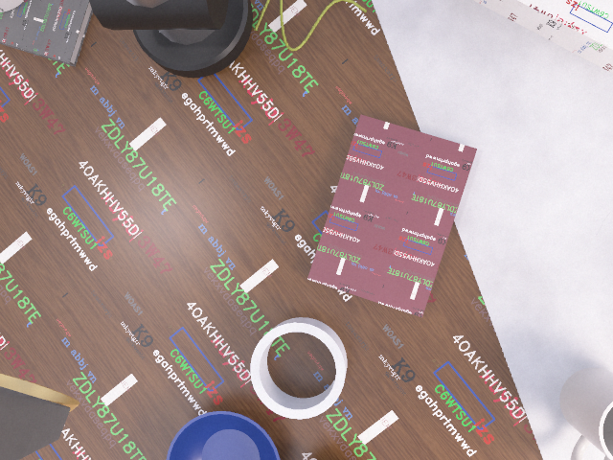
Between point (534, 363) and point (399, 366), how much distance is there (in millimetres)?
134

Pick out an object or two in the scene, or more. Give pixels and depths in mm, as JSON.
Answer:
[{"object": "book", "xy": [392, 215], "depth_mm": 637}]

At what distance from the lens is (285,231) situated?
26.20 inches

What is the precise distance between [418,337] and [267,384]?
0.162 meters

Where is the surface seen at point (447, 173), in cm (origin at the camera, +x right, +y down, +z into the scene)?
(14.2, -5.6, 63.3)

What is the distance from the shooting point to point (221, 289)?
671 mm

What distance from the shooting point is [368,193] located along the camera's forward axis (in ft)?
2.101

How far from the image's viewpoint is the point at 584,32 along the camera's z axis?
593mm

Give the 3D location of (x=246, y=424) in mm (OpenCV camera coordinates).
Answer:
(-62, 202, 647)

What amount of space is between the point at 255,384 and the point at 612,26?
481 millimetres

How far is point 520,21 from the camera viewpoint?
0.637 m

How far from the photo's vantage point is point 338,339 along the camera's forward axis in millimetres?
640

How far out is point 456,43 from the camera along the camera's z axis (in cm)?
65.1

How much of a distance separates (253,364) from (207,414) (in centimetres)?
7.2

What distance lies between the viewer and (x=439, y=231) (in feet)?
2.074
